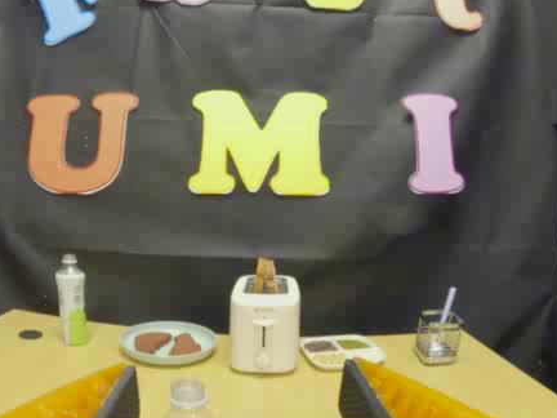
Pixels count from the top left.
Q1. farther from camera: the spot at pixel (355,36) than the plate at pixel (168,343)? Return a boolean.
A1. True

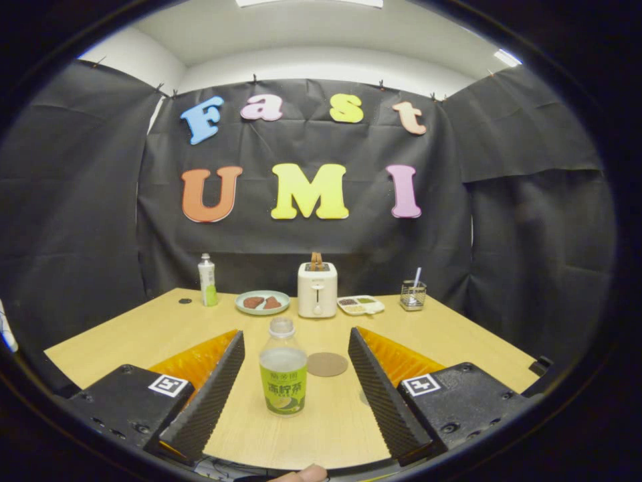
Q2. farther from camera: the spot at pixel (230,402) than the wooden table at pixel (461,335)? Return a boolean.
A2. False

